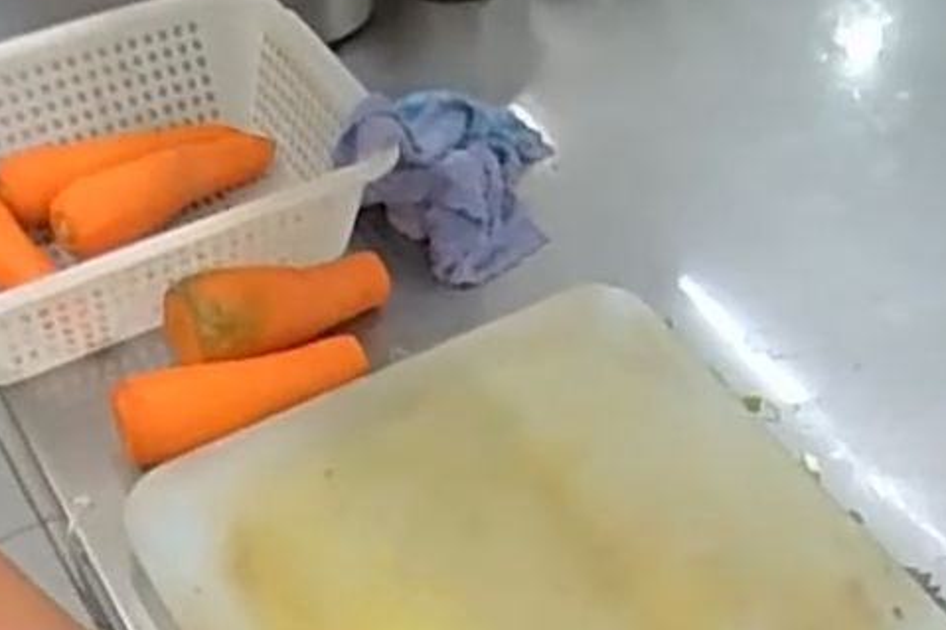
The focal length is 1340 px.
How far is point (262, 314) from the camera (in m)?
0.786
